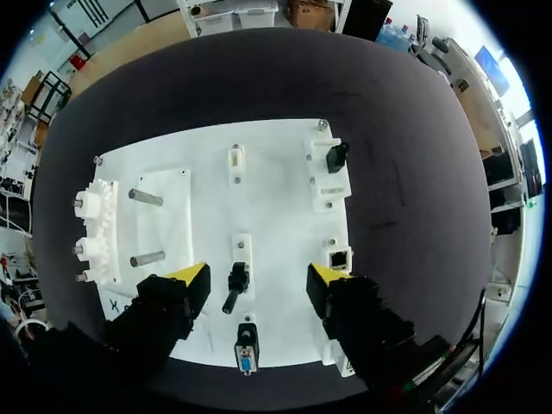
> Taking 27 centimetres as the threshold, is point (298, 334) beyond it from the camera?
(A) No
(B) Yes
A
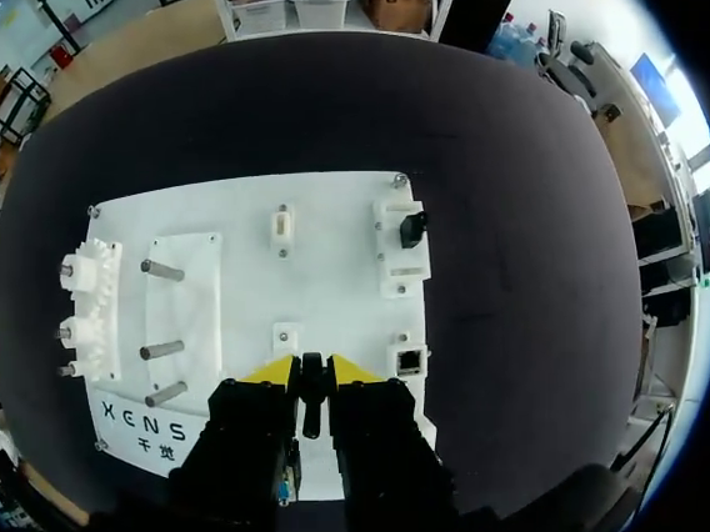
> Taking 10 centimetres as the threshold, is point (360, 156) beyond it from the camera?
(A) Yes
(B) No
A
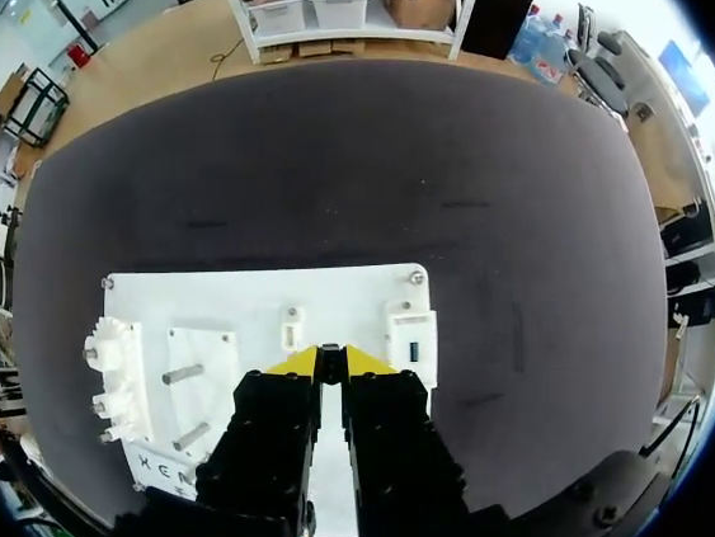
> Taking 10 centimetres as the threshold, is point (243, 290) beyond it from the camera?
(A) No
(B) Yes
B
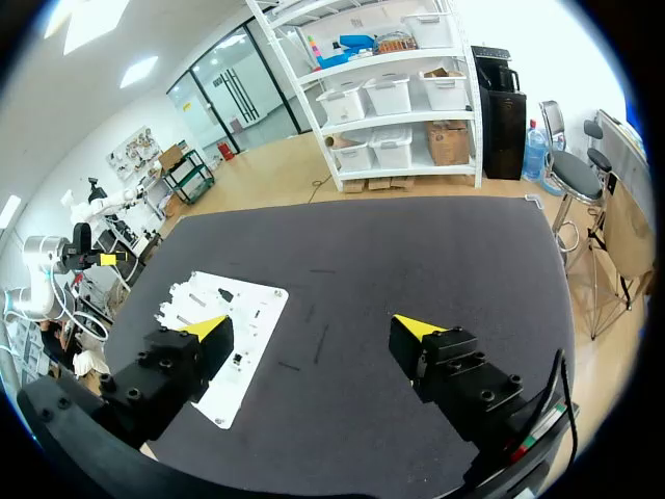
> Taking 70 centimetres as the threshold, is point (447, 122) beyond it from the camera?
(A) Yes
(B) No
A
